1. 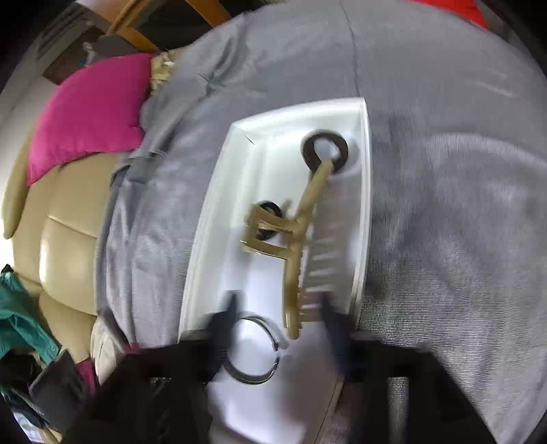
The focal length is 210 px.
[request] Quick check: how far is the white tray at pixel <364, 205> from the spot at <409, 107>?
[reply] approx. 15 cm
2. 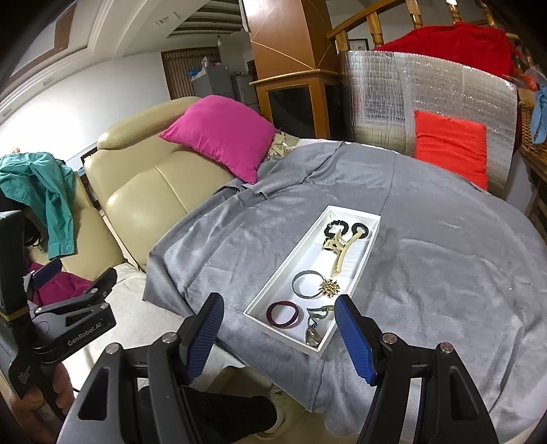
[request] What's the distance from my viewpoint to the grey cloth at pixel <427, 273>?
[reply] approx. 35 cm
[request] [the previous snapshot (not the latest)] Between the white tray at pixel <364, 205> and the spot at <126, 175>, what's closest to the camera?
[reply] the white tray at pixel <364, 205>
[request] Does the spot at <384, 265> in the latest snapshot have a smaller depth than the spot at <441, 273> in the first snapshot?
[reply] no
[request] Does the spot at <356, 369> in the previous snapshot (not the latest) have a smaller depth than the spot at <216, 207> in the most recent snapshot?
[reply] yes
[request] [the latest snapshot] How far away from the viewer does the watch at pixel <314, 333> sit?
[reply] approx. 30 cm
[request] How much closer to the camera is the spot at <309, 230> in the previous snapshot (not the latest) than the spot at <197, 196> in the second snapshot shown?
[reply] 51 cm
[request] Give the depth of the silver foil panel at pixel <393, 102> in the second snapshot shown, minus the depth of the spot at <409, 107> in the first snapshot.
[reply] 66 cm
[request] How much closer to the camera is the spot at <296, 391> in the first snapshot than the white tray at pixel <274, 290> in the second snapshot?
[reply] 24 cm
